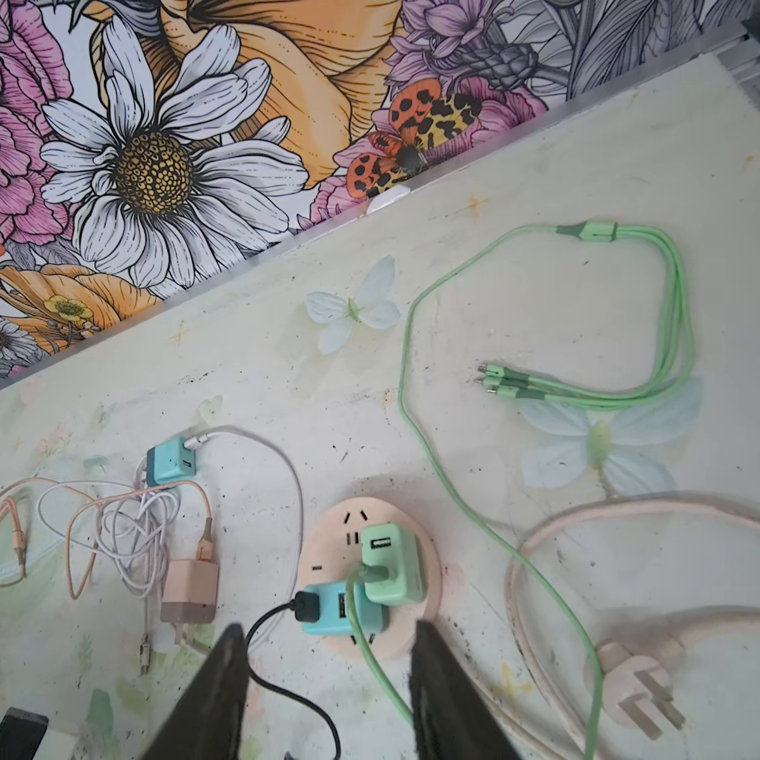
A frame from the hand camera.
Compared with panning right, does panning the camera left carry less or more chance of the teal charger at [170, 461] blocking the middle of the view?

More.

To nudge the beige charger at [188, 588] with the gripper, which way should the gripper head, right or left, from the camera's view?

Left.

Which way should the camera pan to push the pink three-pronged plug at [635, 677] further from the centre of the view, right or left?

Left.

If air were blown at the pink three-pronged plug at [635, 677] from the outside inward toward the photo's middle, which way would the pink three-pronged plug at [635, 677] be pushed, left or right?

Left.

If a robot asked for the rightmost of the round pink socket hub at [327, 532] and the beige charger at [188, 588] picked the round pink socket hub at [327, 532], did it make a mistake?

No.

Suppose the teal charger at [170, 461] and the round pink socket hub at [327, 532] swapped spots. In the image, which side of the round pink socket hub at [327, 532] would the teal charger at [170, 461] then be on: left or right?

Right.

